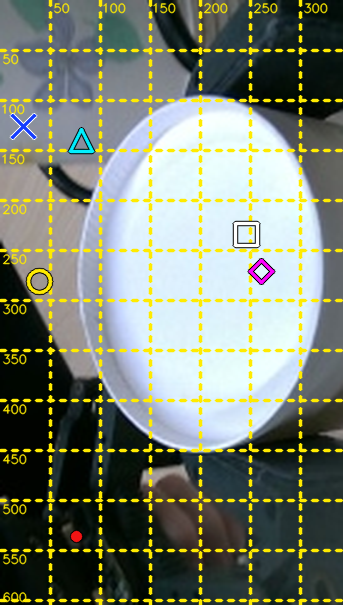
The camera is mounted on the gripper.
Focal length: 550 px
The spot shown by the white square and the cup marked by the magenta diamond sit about 0.6 cm from each other.
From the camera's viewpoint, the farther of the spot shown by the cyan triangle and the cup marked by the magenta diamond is the spot shown by the cyan triangle.
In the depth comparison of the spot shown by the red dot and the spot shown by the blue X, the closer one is the spot shown by the blue X.
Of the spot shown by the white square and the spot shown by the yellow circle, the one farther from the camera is the spot shown by the yellow circle.
